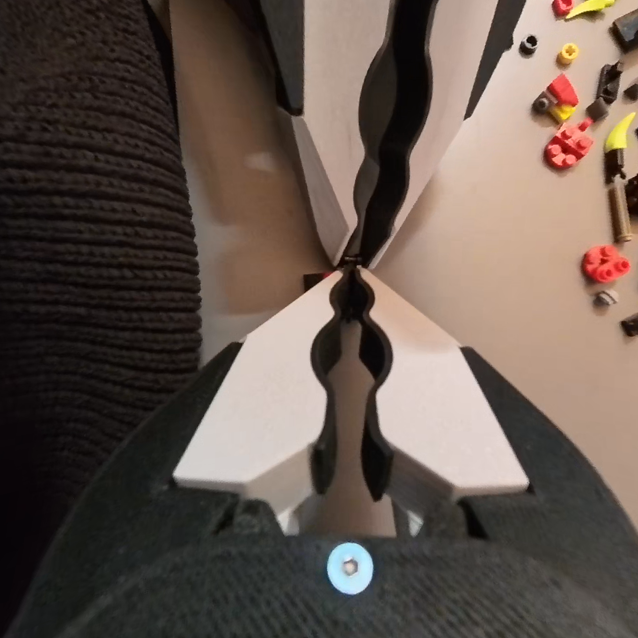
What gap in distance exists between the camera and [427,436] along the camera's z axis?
0.233 feet

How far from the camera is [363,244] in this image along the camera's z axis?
15.5 centimetres

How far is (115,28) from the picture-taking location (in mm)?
115

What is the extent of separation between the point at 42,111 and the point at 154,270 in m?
0.05

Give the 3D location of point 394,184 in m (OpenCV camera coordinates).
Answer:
(0.029, -0.050, 0.135)

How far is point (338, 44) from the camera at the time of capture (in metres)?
0.10

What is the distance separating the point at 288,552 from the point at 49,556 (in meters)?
0.04

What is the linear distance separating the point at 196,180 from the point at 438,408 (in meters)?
0.14

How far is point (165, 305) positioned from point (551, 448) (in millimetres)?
114

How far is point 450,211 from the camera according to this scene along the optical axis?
0.16m

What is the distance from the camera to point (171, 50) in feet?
0.58

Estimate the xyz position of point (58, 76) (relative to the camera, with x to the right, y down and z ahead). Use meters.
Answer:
(-0.068, -0.064, 0.104)

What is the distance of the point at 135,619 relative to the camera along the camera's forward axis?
0.160ft

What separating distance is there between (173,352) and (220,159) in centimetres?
8.8

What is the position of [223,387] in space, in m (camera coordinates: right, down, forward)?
(-0.020, 0.015, 0.086)

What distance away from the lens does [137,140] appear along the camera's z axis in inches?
4.54

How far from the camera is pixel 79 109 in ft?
0.35

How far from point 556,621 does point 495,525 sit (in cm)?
1.4
